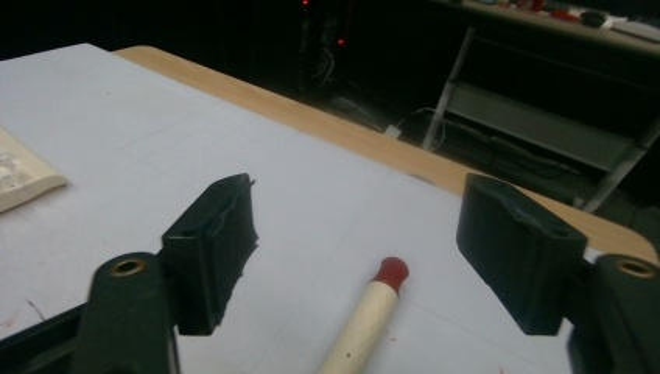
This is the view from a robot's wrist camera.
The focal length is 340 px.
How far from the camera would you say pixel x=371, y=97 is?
About 1.928m.
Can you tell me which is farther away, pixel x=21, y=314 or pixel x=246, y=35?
Pixel x=246, y=35.
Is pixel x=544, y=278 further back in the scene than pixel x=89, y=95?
No.
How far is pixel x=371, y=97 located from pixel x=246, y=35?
About 0.824m.
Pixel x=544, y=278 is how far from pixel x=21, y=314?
About 0.271m.
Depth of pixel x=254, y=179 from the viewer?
About 0.326m.
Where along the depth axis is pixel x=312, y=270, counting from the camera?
About 0.256m.
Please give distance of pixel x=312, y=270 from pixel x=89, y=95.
About 0.360m.
